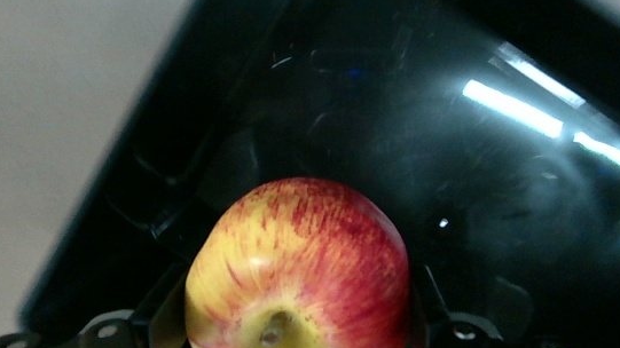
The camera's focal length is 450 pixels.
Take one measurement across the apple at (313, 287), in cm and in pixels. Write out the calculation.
True span ≈ 6.6 cm
Endpoints: (186, 287), (409, 287)
Apparent span = 409 − 186 = 223 px
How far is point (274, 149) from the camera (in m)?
0.271
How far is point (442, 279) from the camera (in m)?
0.275
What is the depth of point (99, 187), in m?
0.177
